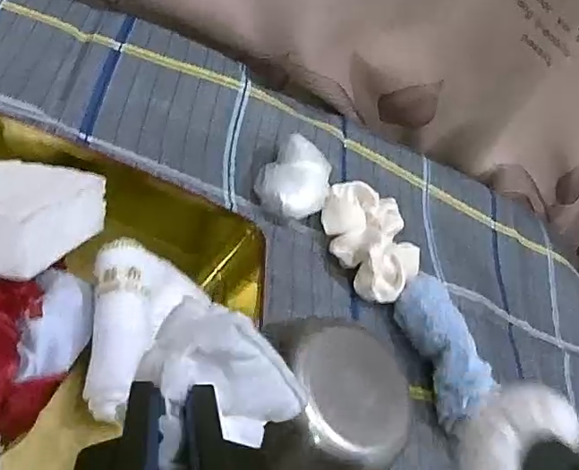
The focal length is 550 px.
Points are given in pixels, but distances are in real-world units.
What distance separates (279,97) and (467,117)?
0.194 meters

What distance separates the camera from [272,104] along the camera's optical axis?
0.448m

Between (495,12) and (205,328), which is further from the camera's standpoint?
(495,12)

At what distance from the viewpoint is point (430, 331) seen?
1.241ft

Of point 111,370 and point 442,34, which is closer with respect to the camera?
point 111,370

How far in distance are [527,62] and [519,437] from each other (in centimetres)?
38.4

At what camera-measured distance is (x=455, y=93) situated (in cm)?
50.2

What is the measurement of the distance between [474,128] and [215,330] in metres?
0.477

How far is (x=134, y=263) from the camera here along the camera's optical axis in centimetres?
24.5

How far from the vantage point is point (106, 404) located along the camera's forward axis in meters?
0.218

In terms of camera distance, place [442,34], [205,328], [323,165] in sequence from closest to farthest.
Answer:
[205,328], [323,165], [442,34]

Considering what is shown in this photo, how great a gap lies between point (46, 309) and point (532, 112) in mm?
516

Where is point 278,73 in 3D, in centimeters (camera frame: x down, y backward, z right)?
(-14.2, -47.2, -0.6)

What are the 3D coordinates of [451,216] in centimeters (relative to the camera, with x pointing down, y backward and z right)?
(-1.9, -53.6, 16.3)

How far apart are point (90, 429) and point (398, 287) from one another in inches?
9.42

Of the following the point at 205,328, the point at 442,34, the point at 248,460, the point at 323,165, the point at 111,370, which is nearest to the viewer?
the point at 248,460

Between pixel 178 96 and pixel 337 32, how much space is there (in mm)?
156

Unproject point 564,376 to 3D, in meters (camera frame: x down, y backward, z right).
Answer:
(0.144, -0.524, 0.301)

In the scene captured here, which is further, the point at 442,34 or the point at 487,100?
the point at 487,100

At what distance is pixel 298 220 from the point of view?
410mm

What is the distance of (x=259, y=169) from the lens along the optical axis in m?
0.419

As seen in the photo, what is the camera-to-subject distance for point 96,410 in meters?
0.219

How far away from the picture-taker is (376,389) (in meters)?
0.295
